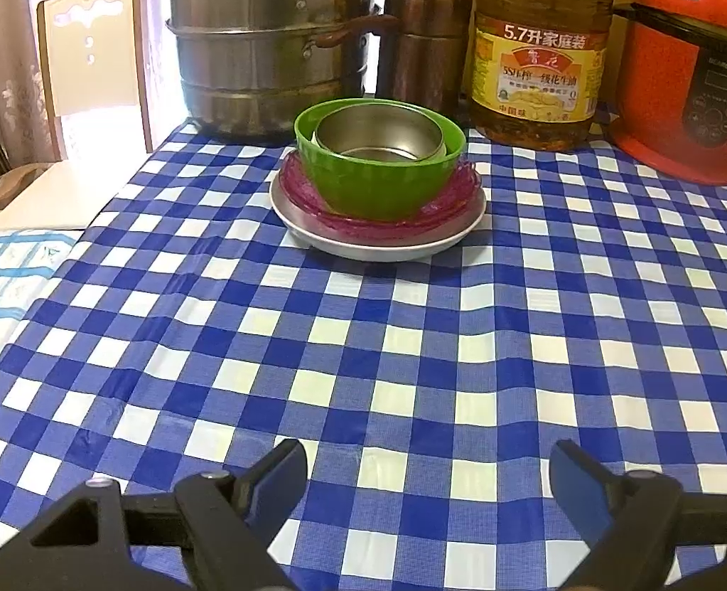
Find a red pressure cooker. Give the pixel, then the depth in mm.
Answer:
(699,77), 482 mm

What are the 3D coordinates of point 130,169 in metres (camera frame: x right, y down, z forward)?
(-0.658, -0.352, 1.355)

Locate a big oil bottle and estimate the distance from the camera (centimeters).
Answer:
(539, 23), 51.5 centimeters

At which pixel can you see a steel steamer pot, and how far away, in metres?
(273, 27), 0.532 metres

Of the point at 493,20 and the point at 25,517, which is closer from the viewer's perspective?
the point at 25,517

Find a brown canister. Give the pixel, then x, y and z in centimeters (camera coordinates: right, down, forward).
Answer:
(426, 45), at (6.9, -30.6, 59.3)

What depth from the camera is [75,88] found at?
132.4cm

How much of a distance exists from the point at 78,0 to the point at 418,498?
1.546m

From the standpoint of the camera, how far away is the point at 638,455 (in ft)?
0.958

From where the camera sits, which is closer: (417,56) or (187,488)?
(187,488)

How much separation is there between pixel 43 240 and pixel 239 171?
0.684m

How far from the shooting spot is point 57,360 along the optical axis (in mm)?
362

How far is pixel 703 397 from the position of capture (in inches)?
12.72

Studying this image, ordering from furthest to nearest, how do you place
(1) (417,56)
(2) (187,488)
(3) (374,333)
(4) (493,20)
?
(1) (417,56), (4) (493,20), (3) (374,333), (2) (187,488)

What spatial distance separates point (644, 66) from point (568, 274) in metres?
0.325

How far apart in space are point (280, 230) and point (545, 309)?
0.821ft

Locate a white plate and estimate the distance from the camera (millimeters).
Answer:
(374,250), 417 millimeters

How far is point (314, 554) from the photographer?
26.1 cm

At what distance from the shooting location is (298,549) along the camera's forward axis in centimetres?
26.3

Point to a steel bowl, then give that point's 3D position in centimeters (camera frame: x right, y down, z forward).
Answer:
[383, 135], at (1.7, -15.3, 49.2)

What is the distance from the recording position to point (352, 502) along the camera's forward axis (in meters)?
0.286

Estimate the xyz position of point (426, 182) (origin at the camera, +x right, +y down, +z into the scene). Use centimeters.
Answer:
(4.9, -9.1, 41.5)

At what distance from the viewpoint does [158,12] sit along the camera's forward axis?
4.360 feet
